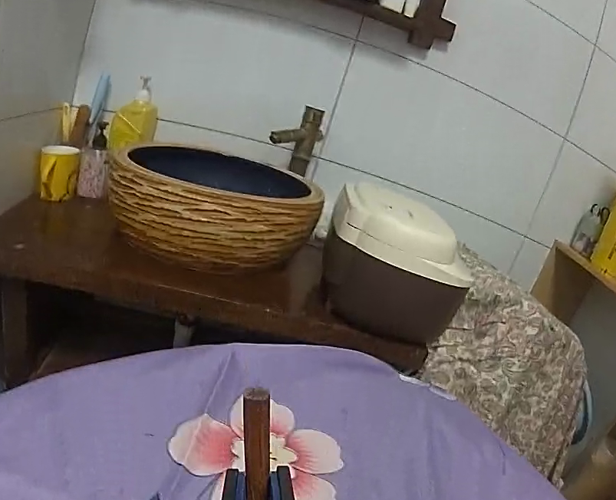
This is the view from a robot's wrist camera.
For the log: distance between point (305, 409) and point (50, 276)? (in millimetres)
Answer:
Estimated: 441mm.
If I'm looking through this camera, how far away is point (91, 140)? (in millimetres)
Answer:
I'd say 961mm.
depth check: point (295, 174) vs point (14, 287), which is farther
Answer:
I think point (295, 174).
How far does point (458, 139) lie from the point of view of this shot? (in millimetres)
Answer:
It's roughly 1101mm from the lens.
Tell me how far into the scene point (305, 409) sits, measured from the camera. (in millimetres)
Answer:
About 474mm from the camera.
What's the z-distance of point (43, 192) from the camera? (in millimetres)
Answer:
The camera is 866mm from point (43, 192).
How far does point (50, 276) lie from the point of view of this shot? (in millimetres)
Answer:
It's 637mm away.
